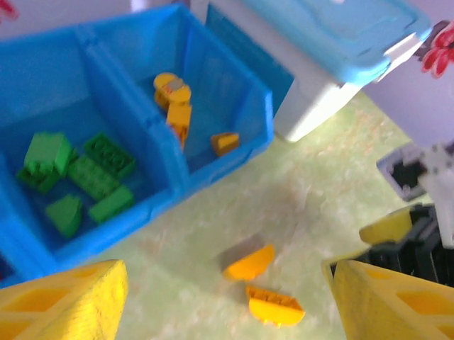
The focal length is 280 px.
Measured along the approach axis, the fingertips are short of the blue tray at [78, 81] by 32cm.
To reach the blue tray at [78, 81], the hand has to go left.
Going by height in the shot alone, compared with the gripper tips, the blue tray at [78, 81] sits higher.
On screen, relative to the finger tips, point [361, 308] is lower.
